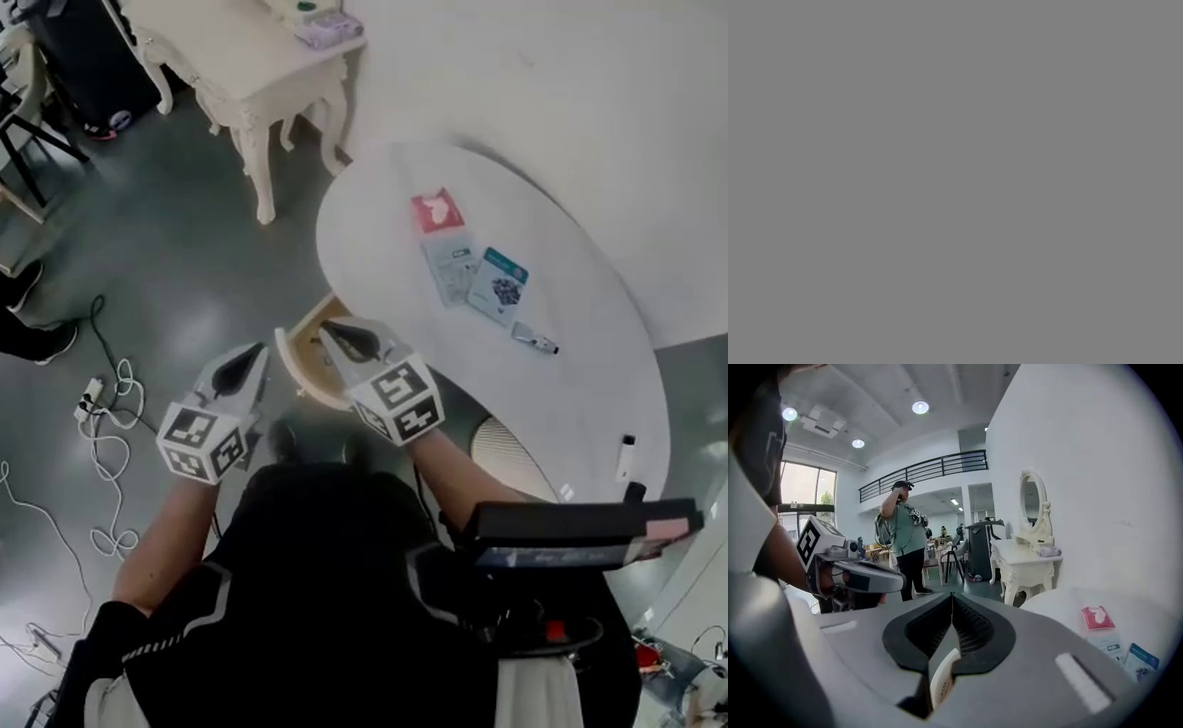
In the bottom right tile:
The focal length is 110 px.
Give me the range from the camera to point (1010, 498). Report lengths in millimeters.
About 1682 mm

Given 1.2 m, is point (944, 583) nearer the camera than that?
No

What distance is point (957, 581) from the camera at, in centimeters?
About 210.4 cm

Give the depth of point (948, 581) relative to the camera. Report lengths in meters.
About 2.108 m

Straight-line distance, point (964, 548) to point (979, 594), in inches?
About 34.0 in

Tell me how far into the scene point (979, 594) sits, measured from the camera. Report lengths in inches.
About 62.2 in

